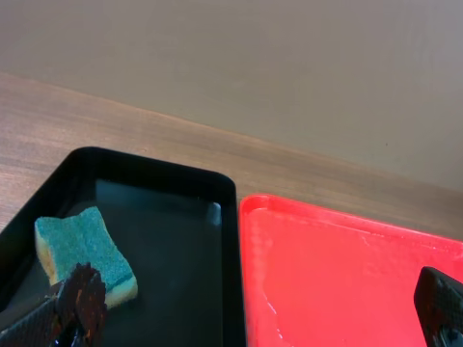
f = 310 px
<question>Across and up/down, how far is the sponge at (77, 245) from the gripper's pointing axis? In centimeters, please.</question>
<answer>left 14.9 centimeters, then down 9.2 centimeters</answer>
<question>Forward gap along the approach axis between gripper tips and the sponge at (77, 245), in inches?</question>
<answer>5.2 inches</answer>
